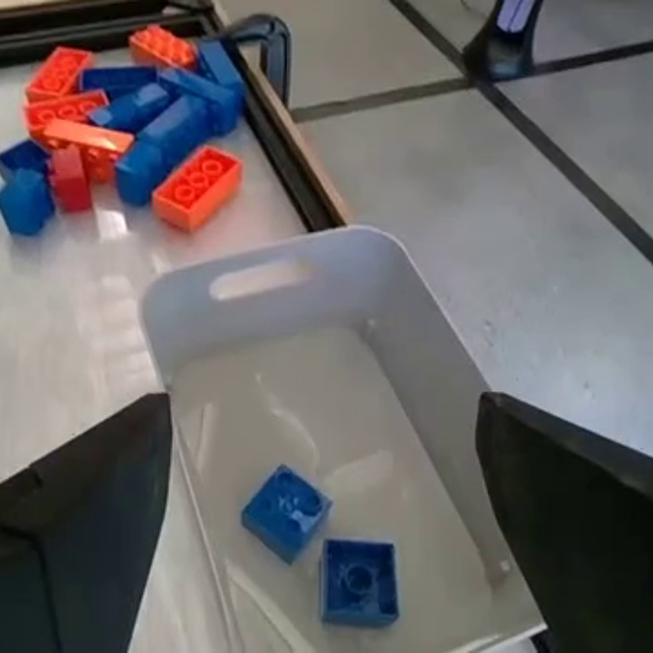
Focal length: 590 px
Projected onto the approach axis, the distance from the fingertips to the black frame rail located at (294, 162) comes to 366 millimeters.
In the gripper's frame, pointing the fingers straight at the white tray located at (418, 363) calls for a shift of 69 millimeters to the right and 70 millimeters down.
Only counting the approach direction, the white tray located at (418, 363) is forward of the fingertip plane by 184 millimeters.
